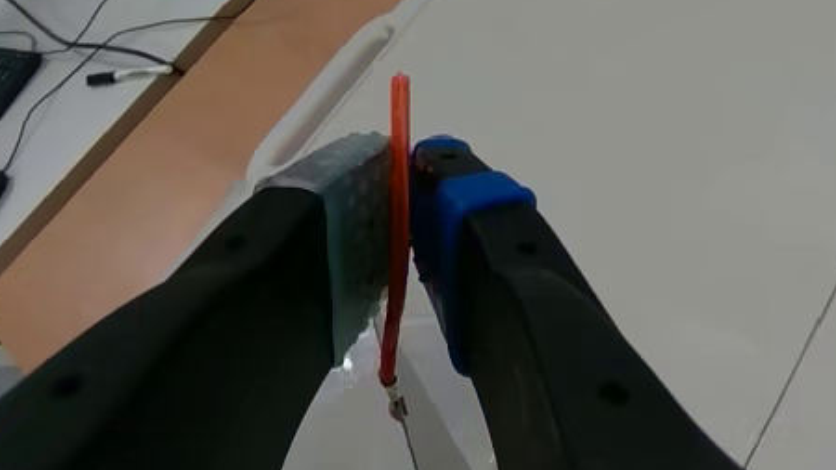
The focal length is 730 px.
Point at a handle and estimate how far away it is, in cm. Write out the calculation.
Position in the image: (365, 47)
Opposite edges: (252, 183), (385, 19)
Size in the image = sqrt((385 - 252)^2 + (183 - 19)^2) = 211 px
Physical size ≈ 12.0 cm
Depth = focal length * physical size / size in the image = 730 * 12.0 / 211 = 41.5 cm
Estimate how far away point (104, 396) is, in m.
0.06
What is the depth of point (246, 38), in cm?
84.6
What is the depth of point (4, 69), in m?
0.97
